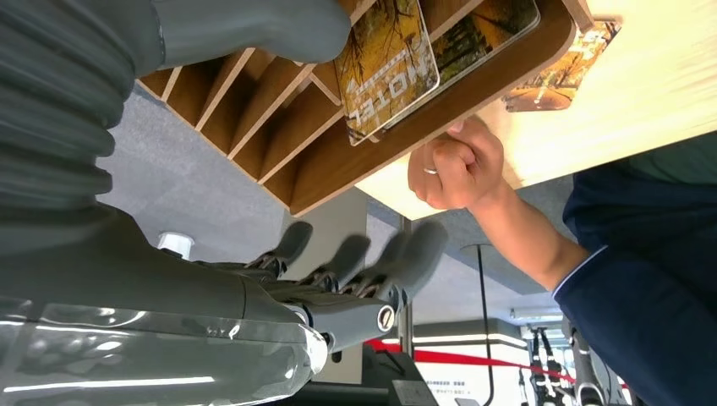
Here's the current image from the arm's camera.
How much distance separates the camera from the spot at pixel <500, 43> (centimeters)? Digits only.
14.8
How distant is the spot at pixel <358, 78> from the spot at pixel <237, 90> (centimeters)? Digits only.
11.5
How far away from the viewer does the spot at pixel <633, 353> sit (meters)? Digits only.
0.458
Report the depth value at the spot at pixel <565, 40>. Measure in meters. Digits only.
0.129
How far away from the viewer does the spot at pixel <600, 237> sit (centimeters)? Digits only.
63.5
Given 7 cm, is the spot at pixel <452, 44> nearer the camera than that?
No.
